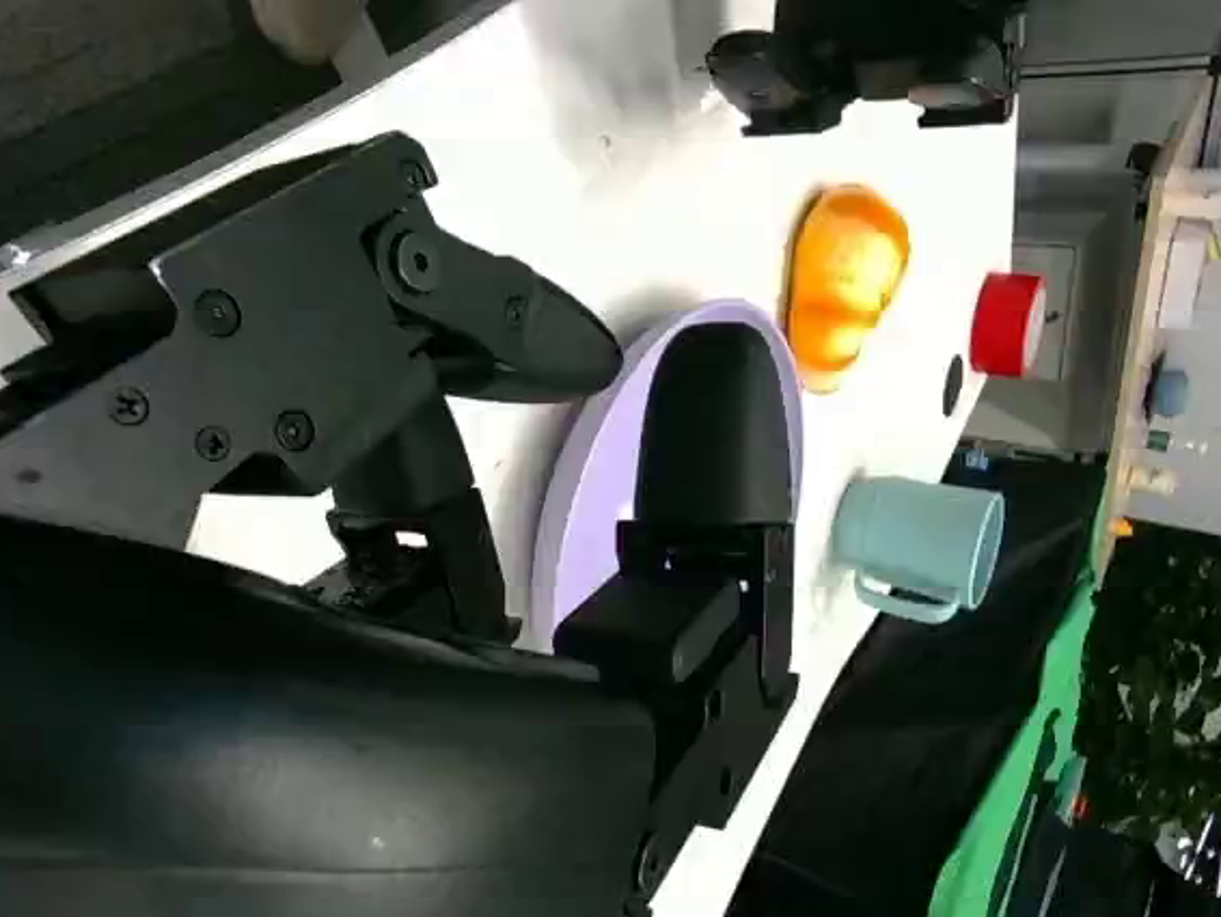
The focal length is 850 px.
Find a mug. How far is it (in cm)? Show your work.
Position in the image: (928, 544)
Edges: (903, 617), (924, 483)
Size in pixels = √((924 − 903)² + (617 − 483)²) = 136 px
Physical size ≈ 9.1 cm
Distance from the camera = focal length × physical size / size in pixels = 850 × 9.1 / 136 = 56.9 cm
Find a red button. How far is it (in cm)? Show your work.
Position in the image: (1012, 326)
Edges: (1007, 272), (1007, 376)
Size in pixels = 376 − 272 = 104 px
Physical size ≈ 9.5 cm
Distance from the camera = focal length × physical size / size in pixels = 850 × 9.5 / 104 = 77.6 cm
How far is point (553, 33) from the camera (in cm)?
26.1
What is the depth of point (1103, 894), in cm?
285.7
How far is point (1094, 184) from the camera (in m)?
1.761
